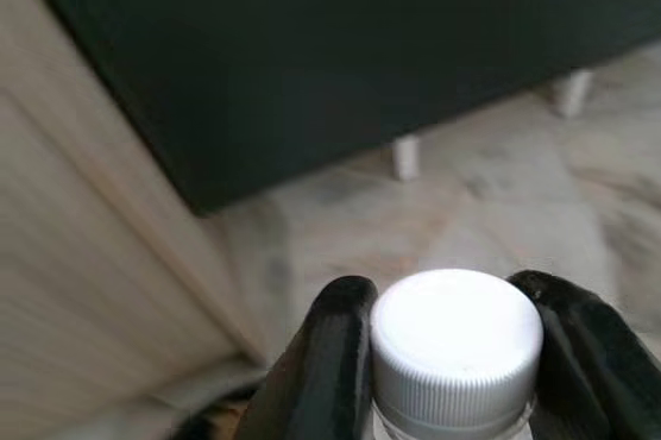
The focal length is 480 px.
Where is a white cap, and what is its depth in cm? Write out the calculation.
Pixel: (455, 335)
Edges: (375, 357), (537, 357)
Size in the image = 537 - 375 = 162 px
Real size ≈ 2.5 cm
Distance from the camera = focal length * real size / size in the image = 480 * 2.5 / 162 = 7.4 cm
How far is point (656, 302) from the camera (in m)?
0.84
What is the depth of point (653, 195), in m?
0.92
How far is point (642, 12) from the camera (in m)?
0.80
